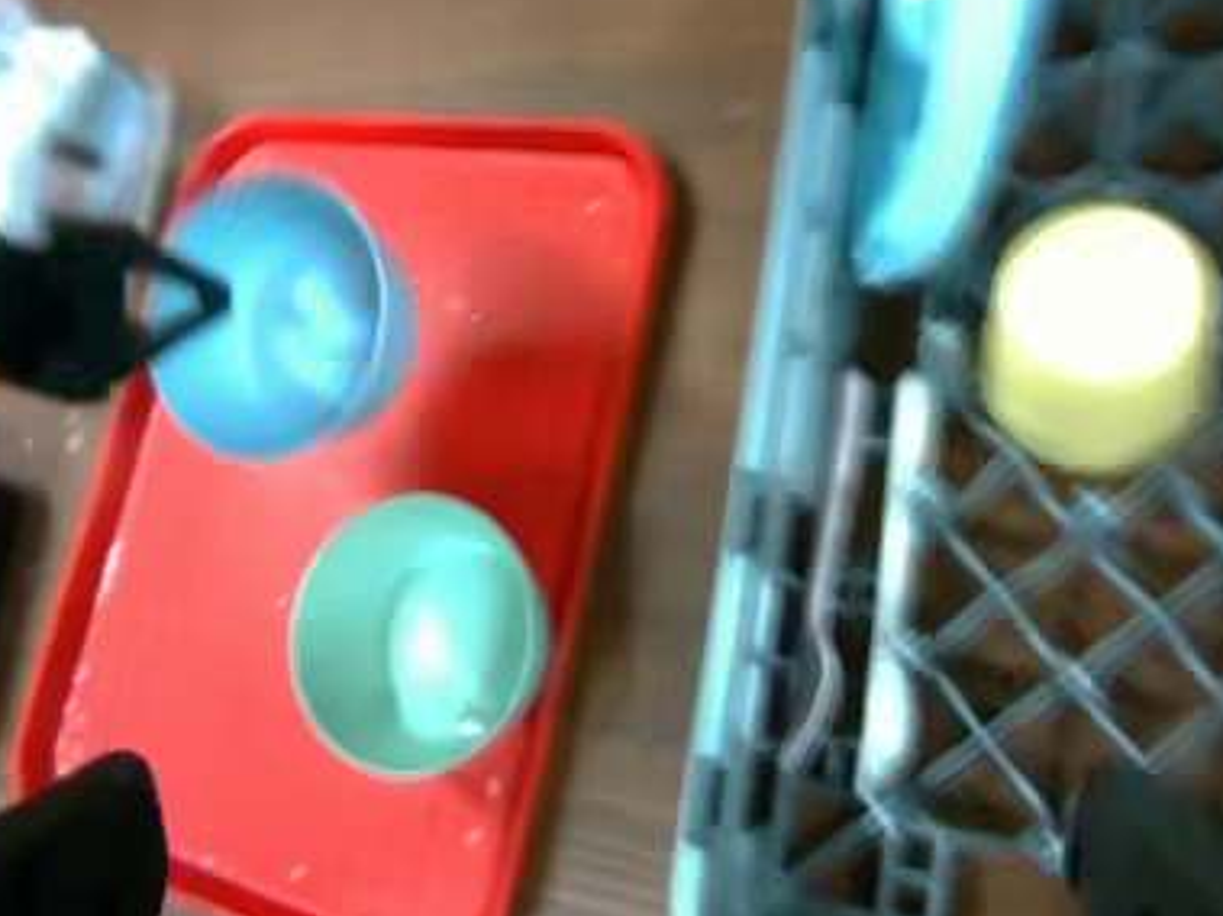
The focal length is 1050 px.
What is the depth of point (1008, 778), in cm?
38.2
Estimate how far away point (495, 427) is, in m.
0.507
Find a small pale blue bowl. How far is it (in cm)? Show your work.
Position in the image: (292, 366)
Edges: (283, 179), (283, 453)
Apparent span = 453 - 179 = 274 px
Actual span ≈ 11.6 cm
Distance from the camera = focal length · actual span / apparent span = 1050 · 11.6 / 274 = 44.5 cm
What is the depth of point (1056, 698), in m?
0.384
